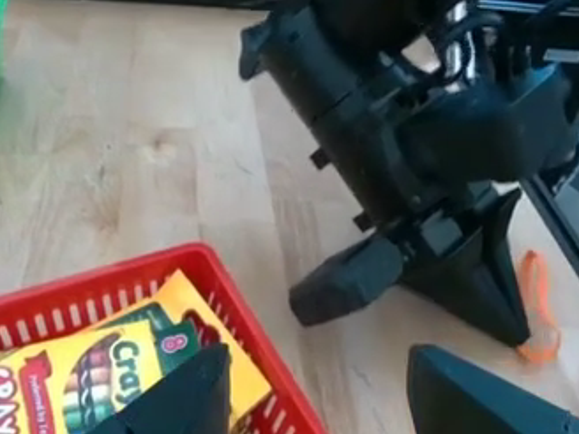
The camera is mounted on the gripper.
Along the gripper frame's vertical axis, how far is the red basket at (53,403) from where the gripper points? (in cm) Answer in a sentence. The up/down move of the end effector in its own frame that lines it up with the red basket at (53,403) is 6cm down.
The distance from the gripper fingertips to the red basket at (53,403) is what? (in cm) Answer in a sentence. Measured at the fingertips, my distance to the red basket at (53,403) is 13cm.
